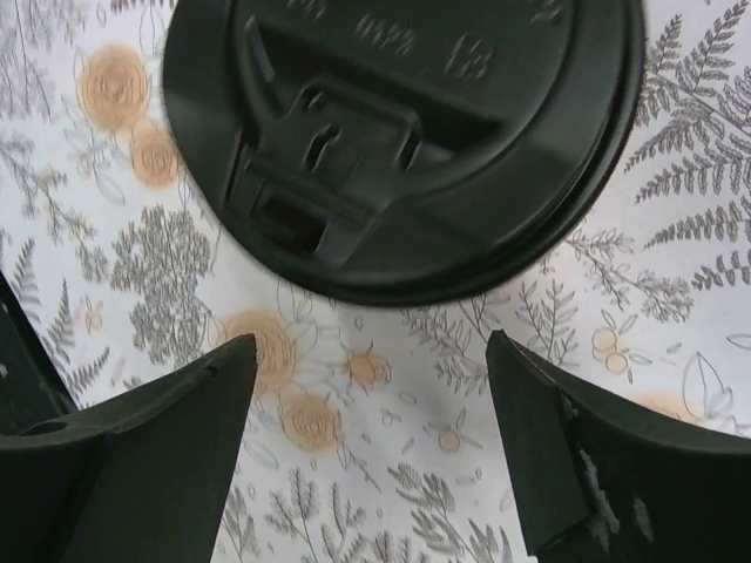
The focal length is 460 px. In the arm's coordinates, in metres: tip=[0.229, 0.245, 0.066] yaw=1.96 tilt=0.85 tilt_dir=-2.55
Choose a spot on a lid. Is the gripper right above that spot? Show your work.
Lid: at (397, 153)
Where the gripper would land: (400, 325)
Offset right in the image: about 0.020 m
Offset up in the image: about 0.045 m
Image right, in the arm's axes = (cos(yaw), sin(yaw)) = (cos(1.96), sin(1.96)) = (-0.379, 0.925)
Image up, in the arm's axes = (-sin(yaw), cos(yaw)) = (-0.925, -0.379)
Move = offset right * image right + offset up * image up = 0.020 * (-0.379, 0.925) + 0.045 * (-0.925, -0.379) = (-0.049, 0.001) m
Goal = tip + move = (0.229, 0.245) + (-0.049, 0.001) = (0.180, 0.246) m
Length of the move = sqrt((-0.049)^2 + 0.001^2) = 0.049 m
Lined up (within 0.02 m)? 0.049 >= 0.02, so no
